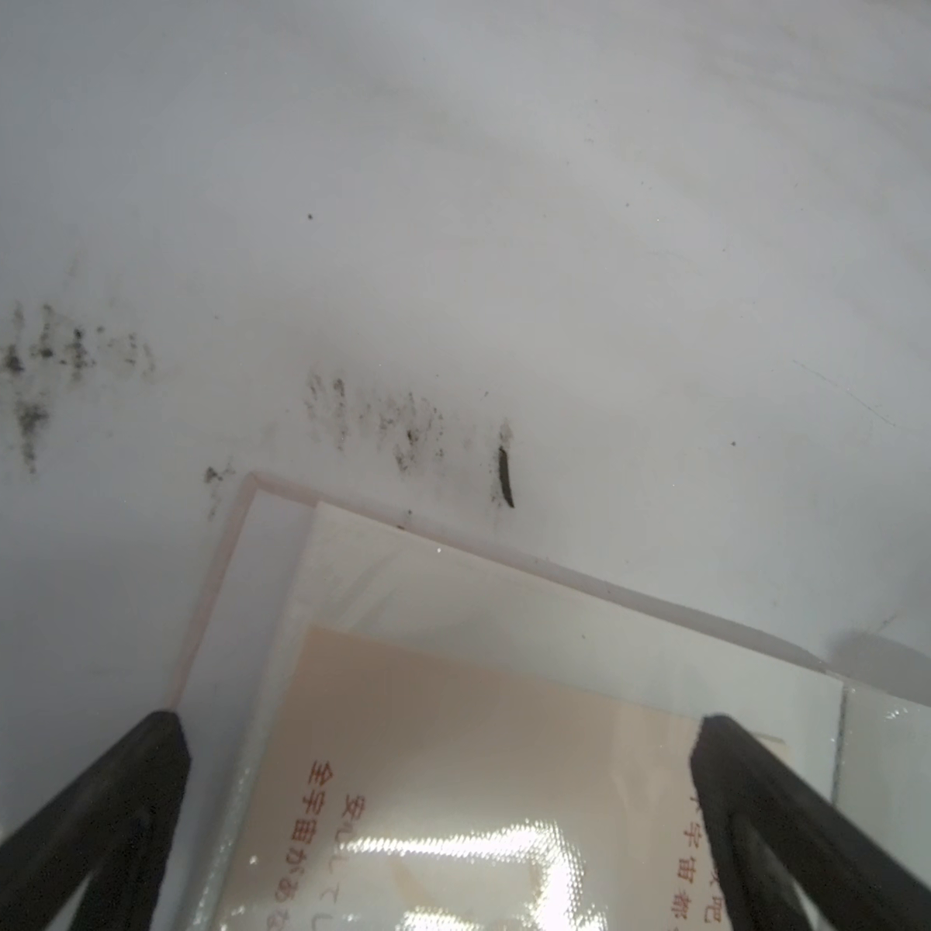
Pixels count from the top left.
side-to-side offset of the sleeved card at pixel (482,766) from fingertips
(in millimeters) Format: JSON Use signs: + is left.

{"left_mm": -7}

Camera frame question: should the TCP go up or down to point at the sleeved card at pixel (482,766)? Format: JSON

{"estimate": "down"}

